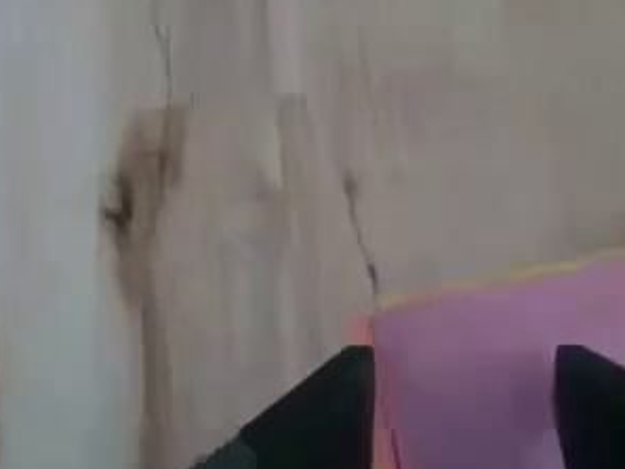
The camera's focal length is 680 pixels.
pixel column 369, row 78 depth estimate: 5.6 in
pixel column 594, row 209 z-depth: 5.0 in
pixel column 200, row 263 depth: 5.4 in
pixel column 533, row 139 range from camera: 5.2 in
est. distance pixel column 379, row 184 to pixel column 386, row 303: 1.0 in
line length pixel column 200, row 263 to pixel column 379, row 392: 1.7 in
